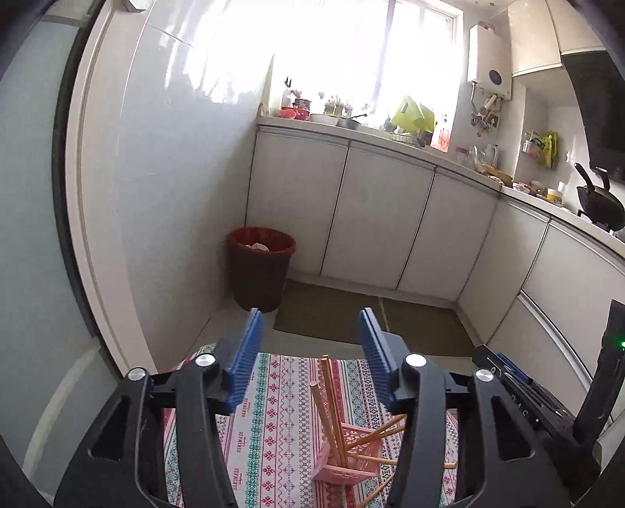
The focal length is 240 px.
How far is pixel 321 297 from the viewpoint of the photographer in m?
1.160

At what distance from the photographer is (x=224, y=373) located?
0.226 feet

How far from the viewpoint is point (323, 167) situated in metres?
0.969

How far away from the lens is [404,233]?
3.473ft

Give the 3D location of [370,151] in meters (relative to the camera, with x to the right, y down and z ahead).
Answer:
(0.244, -0.436, 0.921)

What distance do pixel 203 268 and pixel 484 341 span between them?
122.3cm

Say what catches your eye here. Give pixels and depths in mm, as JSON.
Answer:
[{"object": "pink lattice holder", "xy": [351, 460], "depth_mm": 252}, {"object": "patterned tablecloth", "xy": [281, 395], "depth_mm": 396}, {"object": "red waste bin", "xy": [261, 266], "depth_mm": 876}]

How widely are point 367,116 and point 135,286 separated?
1582mm

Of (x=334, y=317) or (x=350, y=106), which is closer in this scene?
(x=334, y=317)

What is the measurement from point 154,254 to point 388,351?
54.5cm

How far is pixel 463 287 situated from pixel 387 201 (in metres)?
0.677

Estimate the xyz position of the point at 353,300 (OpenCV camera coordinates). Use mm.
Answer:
(207, 225, 1187)

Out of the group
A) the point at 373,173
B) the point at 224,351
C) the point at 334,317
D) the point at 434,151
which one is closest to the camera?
the point at 224,351

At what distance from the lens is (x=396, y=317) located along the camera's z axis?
111.7 centimetres

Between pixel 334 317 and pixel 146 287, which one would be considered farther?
pixel 334 317

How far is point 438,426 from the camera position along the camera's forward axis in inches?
1.84

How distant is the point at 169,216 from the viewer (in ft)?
1.630

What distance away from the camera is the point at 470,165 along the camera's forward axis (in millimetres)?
1229
